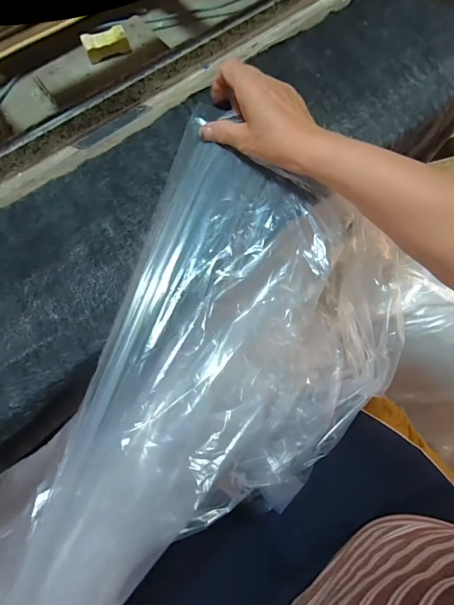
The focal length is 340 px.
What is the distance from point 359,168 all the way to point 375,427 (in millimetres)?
339

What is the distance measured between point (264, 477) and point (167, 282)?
238 mm

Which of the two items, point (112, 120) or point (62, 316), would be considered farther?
point (112, 120)

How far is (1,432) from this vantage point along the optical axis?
0.304 meters

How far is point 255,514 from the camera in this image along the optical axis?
0.408 m

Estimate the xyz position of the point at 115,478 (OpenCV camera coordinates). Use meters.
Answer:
(-0.103, 0.163, 0.312)

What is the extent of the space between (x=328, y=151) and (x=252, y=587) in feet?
1.520

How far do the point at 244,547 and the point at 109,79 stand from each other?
55.5 centimetres

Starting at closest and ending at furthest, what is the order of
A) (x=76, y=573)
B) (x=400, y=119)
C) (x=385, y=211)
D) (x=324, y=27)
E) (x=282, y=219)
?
(x=385, y=211) → (x=282, y=219) → (x=400, y=119) → (x=324, y=27) → (x=76, y=573)

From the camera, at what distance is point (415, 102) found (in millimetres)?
387

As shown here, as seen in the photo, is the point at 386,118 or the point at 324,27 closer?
the point at 386,118

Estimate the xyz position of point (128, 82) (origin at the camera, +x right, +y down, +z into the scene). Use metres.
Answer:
(-0.111, -0.247, 0.377)

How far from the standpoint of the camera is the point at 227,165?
36.5 cm

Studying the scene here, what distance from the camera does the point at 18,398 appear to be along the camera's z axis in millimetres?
300

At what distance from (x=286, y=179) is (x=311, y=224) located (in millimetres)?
58

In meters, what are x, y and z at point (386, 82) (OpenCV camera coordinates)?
(0.189, -0.262, 0.399)

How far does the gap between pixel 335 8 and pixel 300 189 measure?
0.281 meters

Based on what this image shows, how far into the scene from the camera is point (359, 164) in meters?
0.290

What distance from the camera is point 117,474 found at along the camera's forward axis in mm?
311

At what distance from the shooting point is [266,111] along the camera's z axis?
32.2 centimetres

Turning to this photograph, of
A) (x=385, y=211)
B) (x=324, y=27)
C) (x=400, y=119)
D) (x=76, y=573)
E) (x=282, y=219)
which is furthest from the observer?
(x=76, y=573)

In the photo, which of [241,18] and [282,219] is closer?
[282,219]

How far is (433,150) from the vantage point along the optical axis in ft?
1.587
